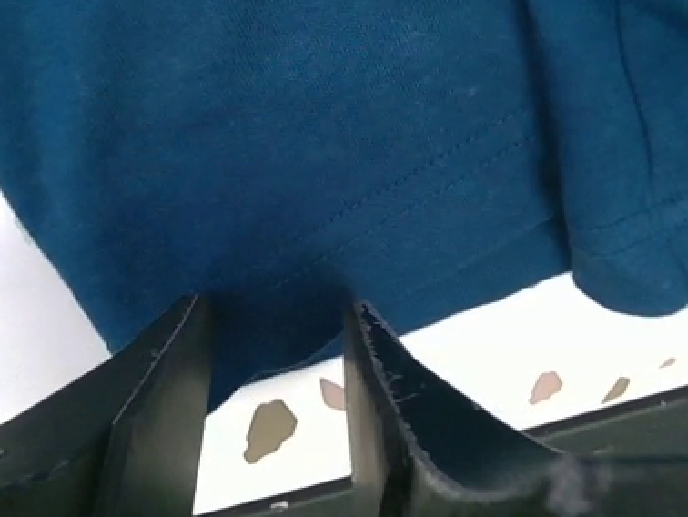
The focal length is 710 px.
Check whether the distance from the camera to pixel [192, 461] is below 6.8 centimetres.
No
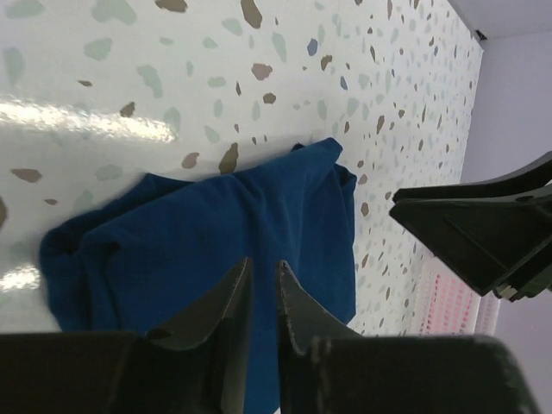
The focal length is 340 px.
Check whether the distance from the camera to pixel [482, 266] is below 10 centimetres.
No
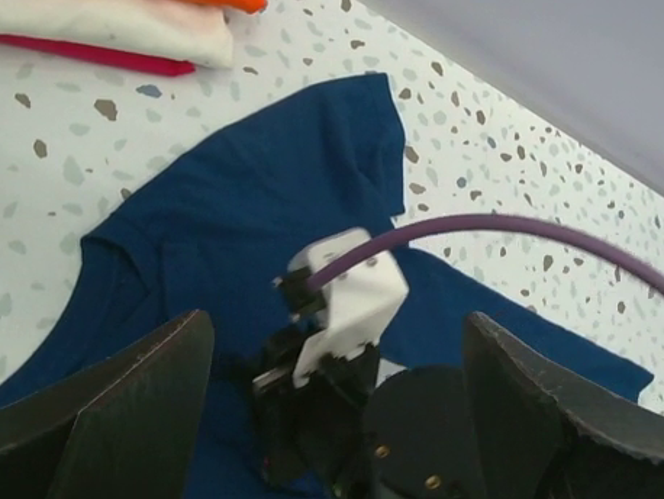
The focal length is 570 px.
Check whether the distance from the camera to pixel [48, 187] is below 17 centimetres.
No
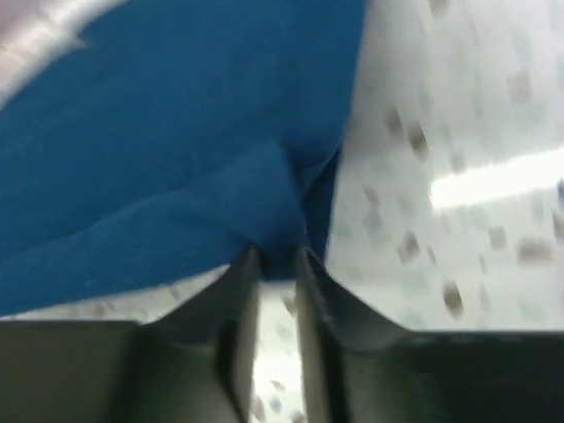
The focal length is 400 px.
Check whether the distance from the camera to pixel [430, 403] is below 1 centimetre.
No
